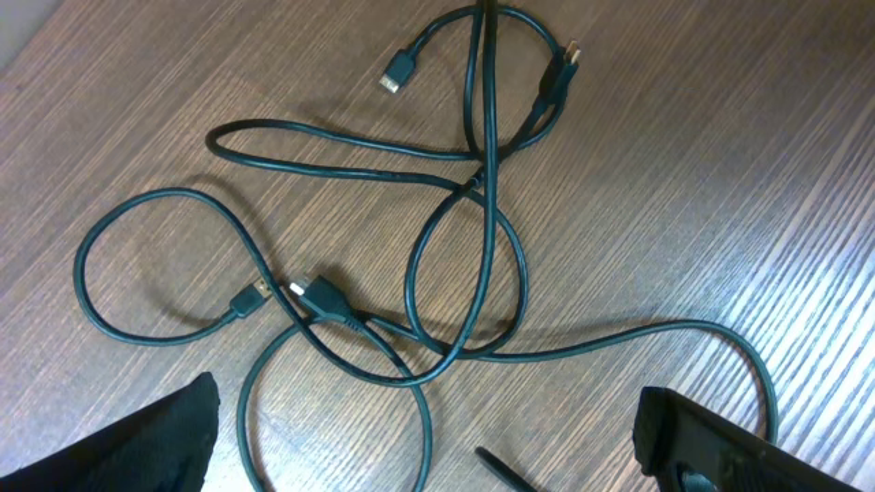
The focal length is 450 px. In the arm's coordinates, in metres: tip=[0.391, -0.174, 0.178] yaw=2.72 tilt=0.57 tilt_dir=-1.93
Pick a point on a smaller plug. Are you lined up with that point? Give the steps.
Smaller plug: pixel (250, 298)
Where the gripper would land: (446, 342)
Error right in the picture ≈ -0.128 m
Error up in the picture ≈ 0.026 m
Picture right, in the arm's axes = (cos(yaw), sin(yaw)) = (cos(2.72), sin(2.72)) = (-0.912, 0.409)
Picture up, in the arm's axes = (-sin(yaw), cos(yaw)) = (-0.409, -0.912)
Move = error right · picture right + error up · picture up = -0.128 · (-0.912, 0.409) + 0.026 · (-0.409, -0.912) = (0.106, -0.076) m
Target = tip + move = (0.391, -0.174) + (0.106, -0.076) = (0.497, -0.250) m
Length of the move = √(0.106² + (-0.076)²) = 0.130 m
Lined up (within 0.02 m)? 0.130 ≥ 0.02, so no
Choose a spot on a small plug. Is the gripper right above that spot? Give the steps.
Small plug: pixel (399, 70)
Where the gripper would land: (446, 342)
Error right in the picture ≈ -0.032 m
Error up in the picture ≈ 0.181 m
Picture right, in the arm's axes = (cos(yaw), sin(yaw)) = (cos(2.72), sin(2.72)) = (-0.912, 0.409)
Picture up, in the arm's axes = (-sin(yaw), cos(yaw)) = (-0.409, -0.912)
Move = error right · picture right + error up · picture up = -0.032 · (-0.912, 0.409) + 0.181 · (-0.409, -0.912) = (-0.045, -0.178) m
Target = tip + move = (0.391, -0.174) + (-0.045, -0.178) = (0.346, -0.352) m
Length of the move = √((-0.045)² + (-0.178)²) = 0.184 m
Lined up (within 0.02 m)? 0.184 ≥ 0.02, so no
